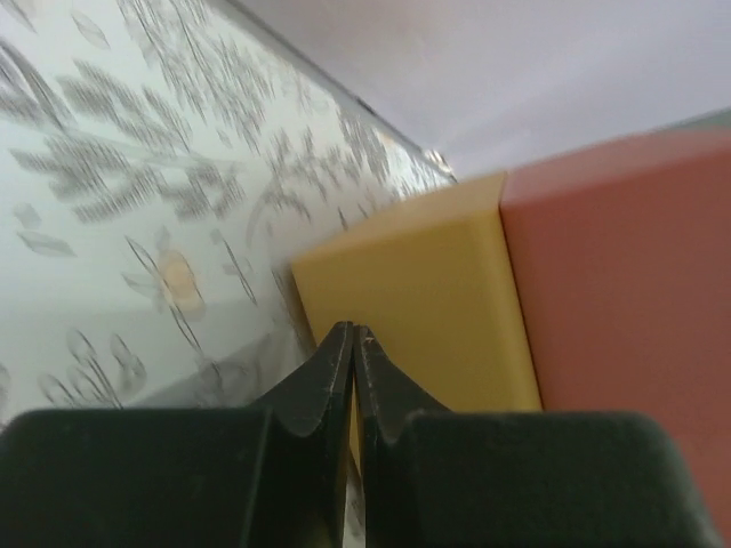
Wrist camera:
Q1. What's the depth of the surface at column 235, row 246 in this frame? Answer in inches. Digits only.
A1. 5.5

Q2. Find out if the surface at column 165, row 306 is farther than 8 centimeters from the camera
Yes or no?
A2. Yes.

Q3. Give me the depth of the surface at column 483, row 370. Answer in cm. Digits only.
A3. 13.2

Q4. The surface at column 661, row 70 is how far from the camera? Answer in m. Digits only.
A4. 0.436

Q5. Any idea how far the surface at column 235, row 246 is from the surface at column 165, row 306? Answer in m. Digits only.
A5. 0.036

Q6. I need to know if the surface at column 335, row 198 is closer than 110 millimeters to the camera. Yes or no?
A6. No.

